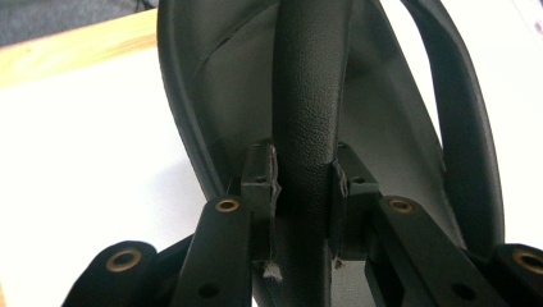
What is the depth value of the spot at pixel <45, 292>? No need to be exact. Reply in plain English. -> 28 cm.
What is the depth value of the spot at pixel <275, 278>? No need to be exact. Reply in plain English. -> 10 cm.
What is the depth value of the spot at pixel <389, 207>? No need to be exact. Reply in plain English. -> 7 cm.
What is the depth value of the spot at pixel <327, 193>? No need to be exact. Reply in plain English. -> 9 cm.
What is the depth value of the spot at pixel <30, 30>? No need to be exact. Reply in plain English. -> 94 cm.
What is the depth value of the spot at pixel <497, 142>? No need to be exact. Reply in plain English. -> 37 cm.
